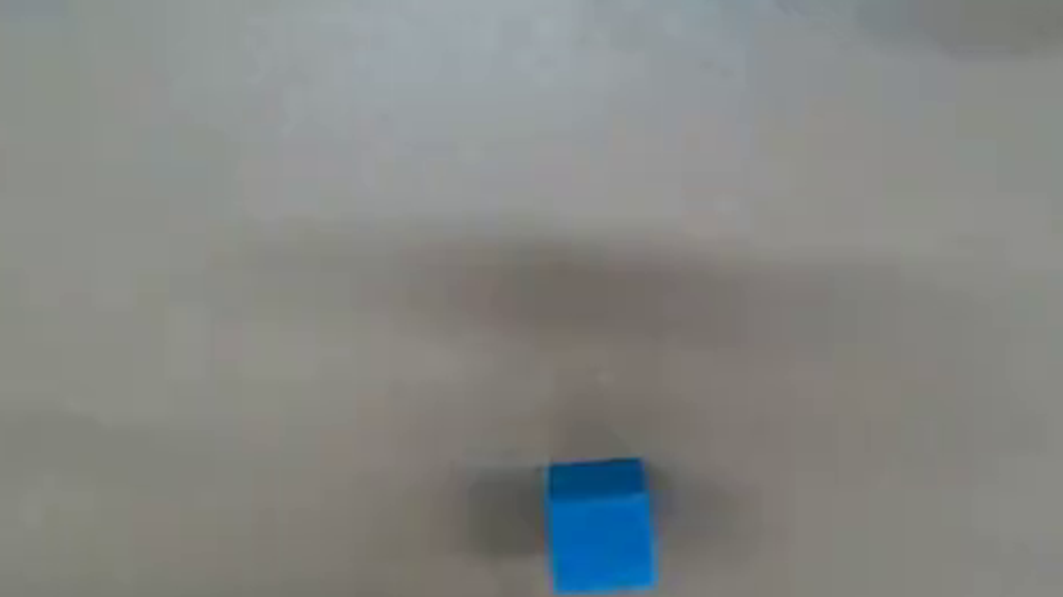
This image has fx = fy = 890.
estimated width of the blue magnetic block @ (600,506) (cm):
3.5
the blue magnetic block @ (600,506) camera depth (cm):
29.9
